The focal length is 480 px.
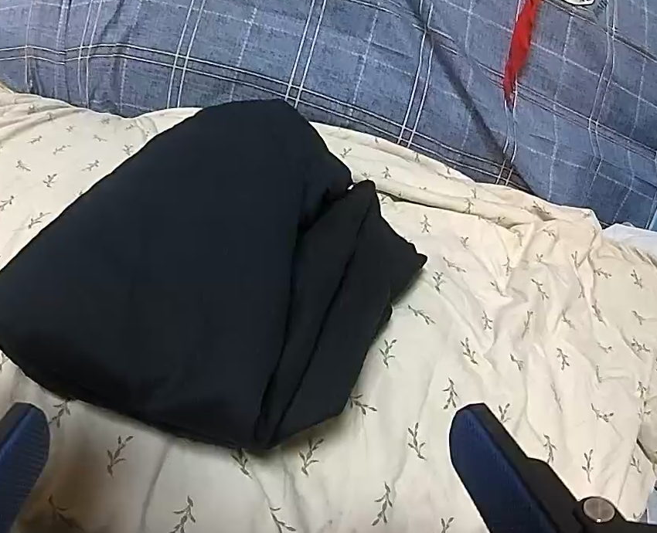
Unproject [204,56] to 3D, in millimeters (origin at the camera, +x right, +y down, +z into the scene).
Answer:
(-157, -282, 574)

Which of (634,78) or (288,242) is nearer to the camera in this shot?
(288,242)

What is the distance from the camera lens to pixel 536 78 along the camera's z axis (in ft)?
1.962

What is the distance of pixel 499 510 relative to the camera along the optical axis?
9.0 cm

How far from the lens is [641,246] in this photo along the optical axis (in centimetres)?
53.6

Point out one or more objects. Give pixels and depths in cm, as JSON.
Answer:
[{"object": "blue plaid duvet", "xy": [294, 1], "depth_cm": 56.3}, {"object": "dark navy garment", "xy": [205, 272], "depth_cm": 27.1}, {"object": "cream leaf-print quilt", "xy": [525, 301], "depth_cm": 41.7}]

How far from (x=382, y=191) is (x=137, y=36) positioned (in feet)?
1.287

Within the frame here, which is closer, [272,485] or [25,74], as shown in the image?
[272,485]

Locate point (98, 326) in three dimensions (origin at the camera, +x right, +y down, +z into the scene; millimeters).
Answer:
(-118, 31, 224)

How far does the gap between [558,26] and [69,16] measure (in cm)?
70.8

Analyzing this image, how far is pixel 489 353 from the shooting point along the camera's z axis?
0.376 meters

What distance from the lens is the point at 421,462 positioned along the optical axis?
11.59 inches

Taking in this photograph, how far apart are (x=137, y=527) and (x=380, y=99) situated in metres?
0.550

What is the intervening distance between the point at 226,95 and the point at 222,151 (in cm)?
27.0

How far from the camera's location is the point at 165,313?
24.2 centimetres

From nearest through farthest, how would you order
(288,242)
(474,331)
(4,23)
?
(288,242) < (474,331) < (4,23)

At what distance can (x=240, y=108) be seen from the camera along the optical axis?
43.7 centimetres

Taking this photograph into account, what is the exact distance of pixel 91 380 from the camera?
8.63 inches
